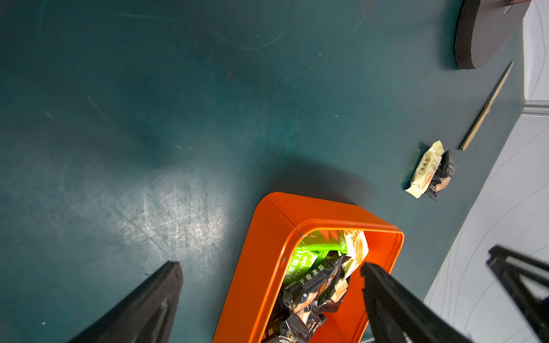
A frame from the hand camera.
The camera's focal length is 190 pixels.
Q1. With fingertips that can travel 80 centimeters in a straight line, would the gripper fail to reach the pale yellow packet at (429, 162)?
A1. Nope.

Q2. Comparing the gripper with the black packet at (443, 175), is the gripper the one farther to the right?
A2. Nope.

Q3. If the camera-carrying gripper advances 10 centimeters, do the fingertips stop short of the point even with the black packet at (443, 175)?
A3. Yep.

